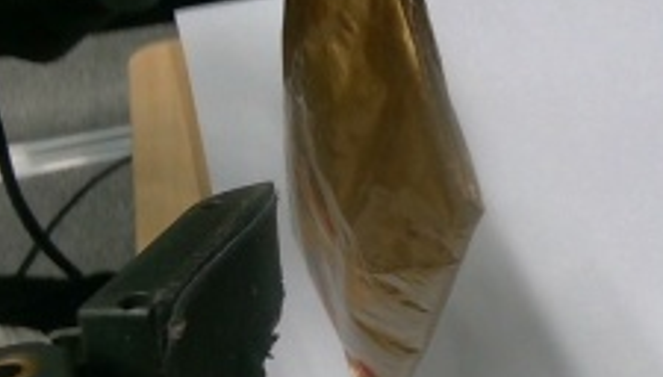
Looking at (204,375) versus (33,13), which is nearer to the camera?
(204,375)

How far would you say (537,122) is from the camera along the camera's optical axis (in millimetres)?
429

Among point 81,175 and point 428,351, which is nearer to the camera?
point 428,351

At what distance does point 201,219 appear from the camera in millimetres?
88

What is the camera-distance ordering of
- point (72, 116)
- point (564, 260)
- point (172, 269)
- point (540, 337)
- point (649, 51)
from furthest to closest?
1. point (72, 116)
2. point (649, 51)
3. point (564, 260)
4. point (540, 337)
5. point (172, 269)

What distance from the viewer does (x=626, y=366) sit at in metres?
0.300

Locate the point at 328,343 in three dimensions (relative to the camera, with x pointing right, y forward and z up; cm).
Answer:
(0.0, 33.7, -8.0)

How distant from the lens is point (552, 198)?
1.250 feet

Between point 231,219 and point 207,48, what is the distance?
46.9cm

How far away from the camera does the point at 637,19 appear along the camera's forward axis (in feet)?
1.633

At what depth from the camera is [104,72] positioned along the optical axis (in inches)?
63.17

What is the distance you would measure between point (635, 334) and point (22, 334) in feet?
1.185

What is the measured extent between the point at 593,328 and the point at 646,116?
0.597 ft

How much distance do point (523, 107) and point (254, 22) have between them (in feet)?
0.788

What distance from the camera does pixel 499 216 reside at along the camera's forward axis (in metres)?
0.377

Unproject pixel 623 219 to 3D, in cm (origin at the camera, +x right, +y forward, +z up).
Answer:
(17.6, 36.3, -1.9)

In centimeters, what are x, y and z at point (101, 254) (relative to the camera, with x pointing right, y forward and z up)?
(-40.1, 122.8, -11.9)

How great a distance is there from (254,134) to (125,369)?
393 millimetres

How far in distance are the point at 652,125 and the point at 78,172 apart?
1.199 metres

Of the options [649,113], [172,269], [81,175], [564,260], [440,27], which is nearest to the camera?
[172,269]

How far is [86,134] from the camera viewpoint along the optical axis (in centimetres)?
145.1

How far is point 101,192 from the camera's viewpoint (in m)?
1.336

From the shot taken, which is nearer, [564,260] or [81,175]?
[564,260]
